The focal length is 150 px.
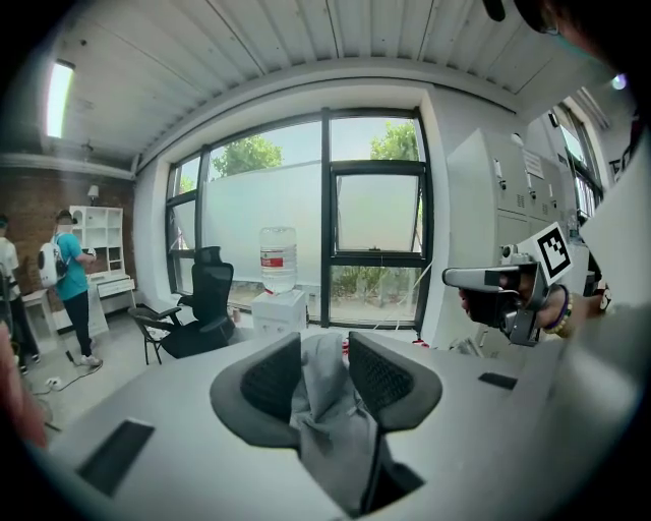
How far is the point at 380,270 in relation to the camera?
62.42 inches

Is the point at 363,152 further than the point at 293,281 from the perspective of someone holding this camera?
Yes

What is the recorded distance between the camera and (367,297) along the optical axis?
164.7 cm

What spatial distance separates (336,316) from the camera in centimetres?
173.1

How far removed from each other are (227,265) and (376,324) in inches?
63.55

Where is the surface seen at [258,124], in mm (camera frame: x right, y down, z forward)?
(-908, -1863, 1619)

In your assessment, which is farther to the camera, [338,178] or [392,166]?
[338,178]

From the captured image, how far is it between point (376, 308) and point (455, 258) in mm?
955

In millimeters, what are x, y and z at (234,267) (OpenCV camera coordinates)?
(-1250, 96, 1955)

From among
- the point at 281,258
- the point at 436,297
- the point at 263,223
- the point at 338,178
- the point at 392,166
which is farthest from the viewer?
the point at 263,223

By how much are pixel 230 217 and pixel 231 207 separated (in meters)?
0.141

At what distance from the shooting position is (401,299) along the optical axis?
1583 millimetres

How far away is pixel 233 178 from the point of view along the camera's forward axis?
1.816 metres

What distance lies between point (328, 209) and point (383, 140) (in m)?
1.073

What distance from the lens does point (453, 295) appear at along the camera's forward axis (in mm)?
987

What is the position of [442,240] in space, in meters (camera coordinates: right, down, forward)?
(1.056, -0.176, 1.186)

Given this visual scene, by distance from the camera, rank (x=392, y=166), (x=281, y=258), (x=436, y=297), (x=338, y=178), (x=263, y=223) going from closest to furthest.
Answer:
(x=281, y=258) → (x=436, y=297) → (x=392, y=166) → (x=338, y=178) → (x=263, y=223)

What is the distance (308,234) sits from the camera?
1.703 meters

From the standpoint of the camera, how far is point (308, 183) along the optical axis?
1641 millimetres

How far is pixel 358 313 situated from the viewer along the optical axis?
168.4 cm

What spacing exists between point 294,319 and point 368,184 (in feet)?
4.931

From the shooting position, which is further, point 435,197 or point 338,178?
point 338,178

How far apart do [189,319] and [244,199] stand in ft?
5.960
